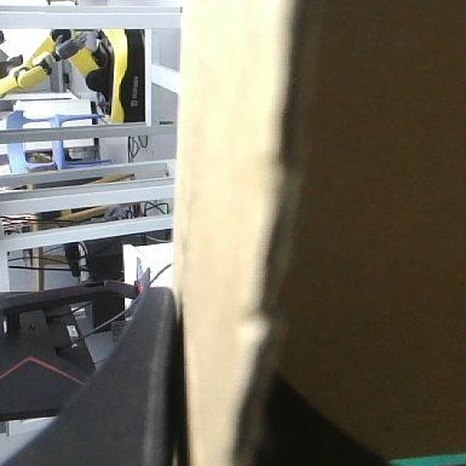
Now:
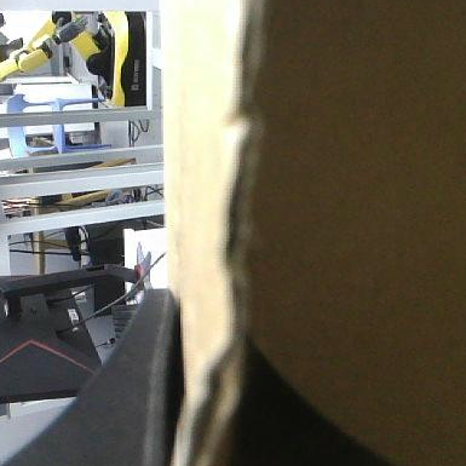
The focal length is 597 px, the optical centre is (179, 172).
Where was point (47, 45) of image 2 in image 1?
[47, 62]
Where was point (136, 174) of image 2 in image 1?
[136, 190]
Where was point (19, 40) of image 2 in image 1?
[19, 57]
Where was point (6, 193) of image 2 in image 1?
[5, 209]
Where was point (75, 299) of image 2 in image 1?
[74, 315]
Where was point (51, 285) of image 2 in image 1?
[50, 301]
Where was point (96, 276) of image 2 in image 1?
[95, 292]
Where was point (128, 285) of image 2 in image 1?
[128, 300]
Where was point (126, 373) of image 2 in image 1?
on the gripper
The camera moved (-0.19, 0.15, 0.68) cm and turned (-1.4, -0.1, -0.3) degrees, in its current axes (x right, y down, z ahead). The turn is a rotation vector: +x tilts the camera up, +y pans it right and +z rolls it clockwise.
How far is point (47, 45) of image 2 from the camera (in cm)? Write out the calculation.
Same point in image 1: (47, 62)
Lens distortion: small
Corrected for the turn = (47, 62) rotated by (1.4, 0.1, 0.3) degrees = (48, 46)
Shift in x = 48 - 47 = 1 px, too small to triangulate
Depth: about 329.3 cm
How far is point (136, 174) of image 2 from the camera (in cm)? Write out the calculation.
Same point in image 1: (136, 190)
Lens distortion: small
Corrected for the turn = (136, 190) rotated by (1.4, 0.1, 0.3) degrees = (137, 175)
Shift in x = 137 - 136 = 1 px, too small to triangulate
Depth: about 206.6 cm
